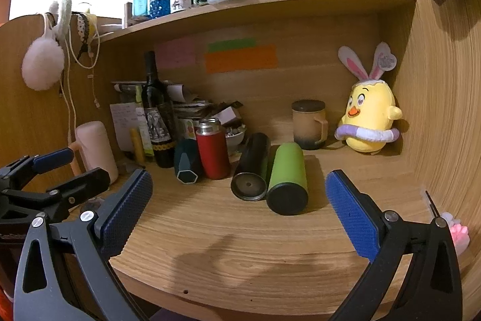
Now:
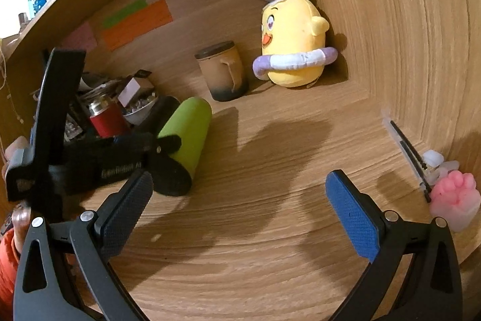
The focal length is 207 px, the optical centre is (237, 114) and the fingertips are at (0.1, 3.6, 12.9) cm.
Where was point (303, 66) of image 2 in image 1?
[378, 140]
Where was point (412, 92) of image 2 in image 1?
[443, 178]
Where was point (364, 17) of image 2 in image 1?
[427, 120]
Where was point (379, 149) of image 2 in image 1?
[416, 207]
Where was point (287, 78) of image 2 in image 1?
[362, 145]
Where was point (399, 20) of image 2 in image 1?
[449, 131]
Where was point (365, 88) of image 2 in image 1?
[412, 165]
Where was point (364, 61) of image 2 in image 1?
[417, 147]
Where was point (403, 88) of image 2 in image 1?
[439, 172]
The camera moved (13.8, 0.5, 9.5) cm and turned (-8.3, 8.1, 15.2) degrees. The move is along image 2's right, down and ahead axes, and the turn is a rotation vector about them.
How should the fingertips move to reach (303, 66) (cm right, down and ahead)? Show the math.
In image 1: (378, 140)
Lens distortion: too large to triangulate
Depth by eye ~ 30.2 cm
Right of the camera ~ 10.1 cm
Down from the camera ~ -7.4 cm
Offset = (right, down, depth) - fingertips = (10.1, -7.4, 30.2) - (0.1, 3.6, 12.9) = (10.0, -11.0, 17.3) cm
If I closed now, would that point be between the fingertips? no
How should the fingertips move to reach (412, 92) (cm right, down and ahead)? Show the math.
In image 1: (443, 178)
Lens distortion: too large to triangulate
Depth by eye ~ 16.4 cm
Right of the camera ~ 19.1 cm
Down from the camera ~ -2.4 cm
Offset = (right, down, depth) - fingertips = (19.1, -2.4, 16.4) - (0.1, 3.6, 12.9) = (19.0, -6.0, 3.5) cm
If I closed now, would that point be between the fingertips? no
